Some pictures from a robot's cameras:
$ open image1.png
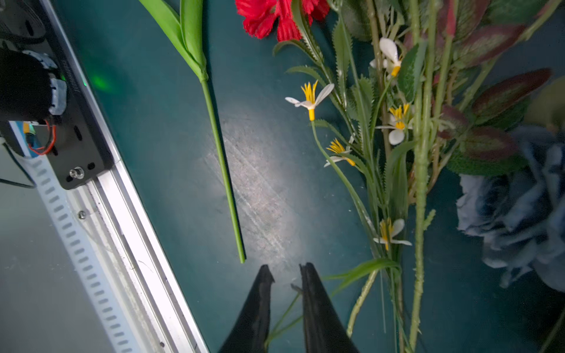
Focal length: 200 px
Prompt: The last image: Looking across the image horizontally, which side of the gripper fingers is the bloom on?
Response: Right

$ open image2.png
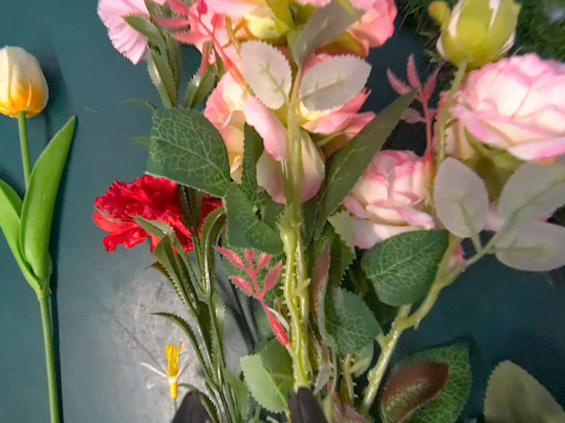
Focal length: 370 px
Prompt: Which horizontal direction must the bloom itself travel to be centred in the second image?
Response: Right

